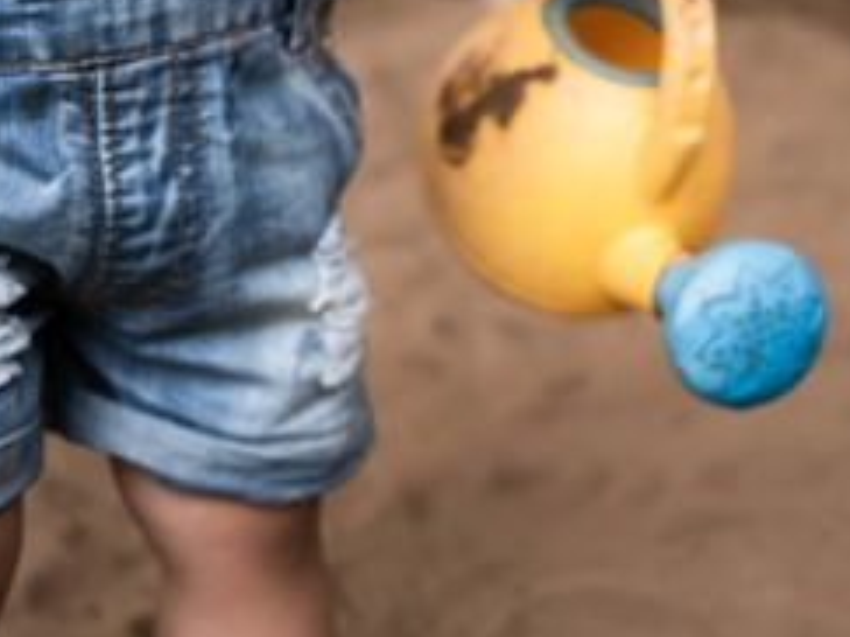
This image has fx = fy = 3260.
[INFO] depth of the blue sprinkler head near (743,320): 41.1 inches
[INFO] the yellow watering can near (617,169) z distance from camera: 44.3 inches
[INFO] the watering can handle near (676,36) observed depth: 43.0 inches
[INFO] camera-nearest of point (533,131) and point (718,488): Point (533,131)
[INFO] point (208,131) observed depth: 41.1 inches
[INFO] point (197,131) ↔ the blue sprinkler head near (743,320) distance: 7.3 inches
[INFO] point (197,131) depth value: 41.0 inches
